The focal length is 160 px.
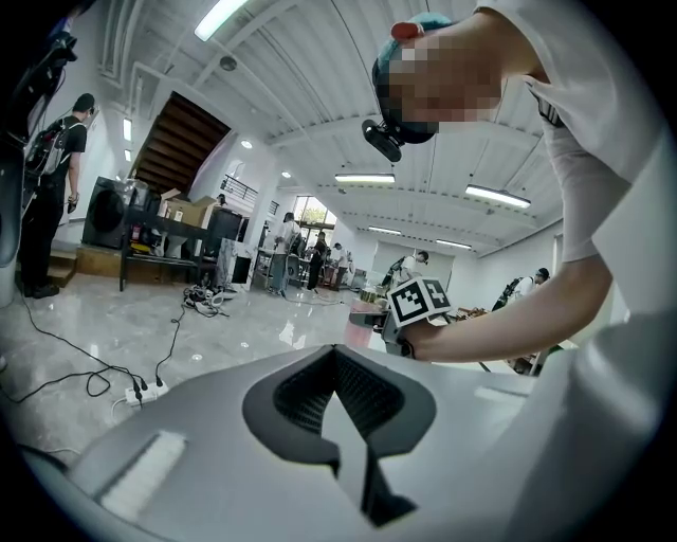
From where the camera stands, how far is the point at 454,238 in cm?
417.8

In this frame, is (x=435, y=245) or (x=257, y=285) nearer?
(x=257, y=285)

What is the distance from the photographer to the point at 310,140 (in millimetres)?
2188

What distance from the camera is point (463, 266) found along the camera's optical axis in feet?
14.546

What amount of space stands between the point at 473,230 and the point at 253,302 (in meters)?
5.757

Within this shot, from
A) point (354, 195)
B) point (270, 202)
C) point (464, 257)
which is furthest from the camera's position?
point (464, 257)

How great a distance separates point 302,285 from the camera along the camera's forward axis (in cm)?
456.2

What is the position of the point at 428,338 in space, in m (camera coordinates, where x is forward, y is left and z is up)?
(0.235, -0.155, -0.115)

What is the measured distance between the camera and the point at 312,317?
7.998 ft

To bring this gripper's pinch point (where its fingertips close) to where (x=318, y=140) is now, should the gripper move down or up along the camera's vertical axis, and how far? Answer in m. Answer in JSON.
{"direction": "up", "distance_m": 2.388}

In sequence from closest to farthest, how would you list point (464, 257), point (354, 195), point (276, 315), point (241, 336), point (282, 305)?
point (241, 336)
point (276, 315)
point (282, 305)
point (354, 195)
point (464, 257)

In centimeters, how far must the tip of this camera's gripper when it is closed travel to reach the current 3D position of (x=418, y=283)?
18.8

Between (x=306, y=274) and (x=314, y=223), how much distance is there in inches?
69.02

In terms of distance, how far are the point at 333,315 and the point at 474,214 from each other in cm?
403.6

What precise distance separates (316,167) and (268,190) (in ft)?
4.344

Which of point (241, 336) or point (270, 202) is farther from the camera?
point (270, 202)

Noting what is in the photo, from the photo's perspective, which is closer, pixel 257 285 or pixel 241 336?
pixel 241 336

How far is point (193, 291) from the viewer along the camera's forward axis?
1498 mm

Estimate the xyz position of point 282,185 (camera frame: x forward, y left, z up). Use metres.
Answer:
(4.761, 1.758, 2.758)

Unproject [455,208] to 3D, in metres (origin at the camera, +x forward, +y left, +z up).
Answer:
(3.163, -2.829, 1.471)

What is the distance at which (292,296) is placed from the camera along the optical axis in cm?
320.3

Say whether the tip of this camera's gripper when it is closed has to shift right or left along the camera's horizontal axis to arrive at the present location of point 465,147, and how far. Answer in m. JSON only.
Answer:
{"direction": "right", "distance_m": 1.871}

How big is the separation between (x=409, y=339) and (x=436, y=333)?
0.046m

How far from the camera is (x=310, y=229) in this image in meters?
5.206

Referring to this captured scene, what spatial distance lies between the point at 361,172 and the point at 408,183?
1066mm

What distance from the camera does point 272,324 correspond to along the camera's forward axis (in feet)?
5.779

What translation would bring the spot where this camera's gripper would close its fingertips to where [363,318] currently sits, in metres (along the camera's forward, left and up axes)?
(0.210, -0.047, -0.047)
